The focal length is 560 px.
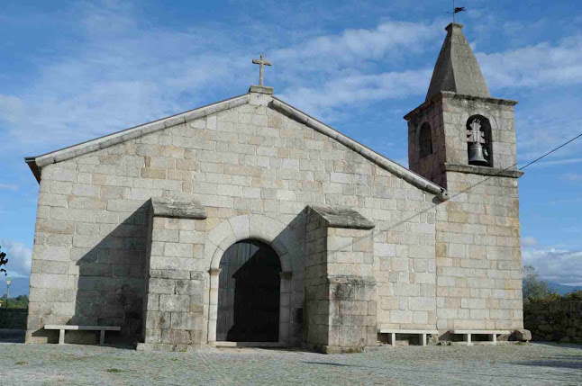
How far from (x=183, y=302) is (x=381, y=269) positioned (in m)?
4.96

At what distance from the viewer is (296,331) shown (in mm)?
12547

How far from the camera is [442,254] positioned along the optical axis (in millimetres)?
13945

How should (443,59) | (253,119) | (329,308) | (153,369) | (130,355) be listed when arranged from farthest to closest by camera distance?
1. (443,59)
2. (253,119)
3. (329,308)
4. (130,355)
5. (153,369)

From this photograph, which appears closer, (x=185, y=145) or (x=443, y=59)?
(x=185, y=145)

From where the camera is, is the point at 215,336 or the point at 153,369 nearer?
the point at 153,369

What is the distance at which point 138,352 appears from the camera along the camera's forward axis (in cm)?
1009

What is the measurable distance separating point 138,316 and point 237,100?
5399 mm

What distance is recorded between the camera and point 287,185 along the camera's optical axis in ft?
43.1

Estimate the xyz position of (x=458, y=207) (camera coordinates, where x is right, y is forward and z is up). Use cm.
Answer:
(433, 1441, -37)

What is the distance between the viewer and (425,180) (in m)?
14.1

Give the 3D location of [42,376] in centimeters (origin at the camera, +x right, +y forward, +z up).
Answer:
(-312, 698, -231)

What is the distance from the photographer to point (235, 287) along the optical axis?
1273cm

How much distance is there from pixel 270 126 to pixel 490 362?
7.05m

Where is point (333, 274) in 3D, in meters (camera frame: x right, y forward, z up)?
(0.90, 11.63, -1.72)

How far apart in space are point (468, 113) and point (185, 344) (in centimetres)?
970

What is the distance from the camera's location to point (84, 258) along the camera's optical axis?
11688 mm

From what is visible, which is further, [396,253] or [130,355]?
[396,253]

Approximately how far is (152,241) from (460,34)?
11.3 meters

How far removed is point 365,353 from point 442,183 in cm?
550

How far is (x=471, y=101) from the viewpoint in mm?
15328

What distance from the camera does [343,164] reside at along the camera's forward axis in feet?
44.8

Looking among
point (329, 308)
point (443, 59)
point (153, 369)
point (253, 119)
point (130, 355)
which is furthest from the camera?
point (443, 59)
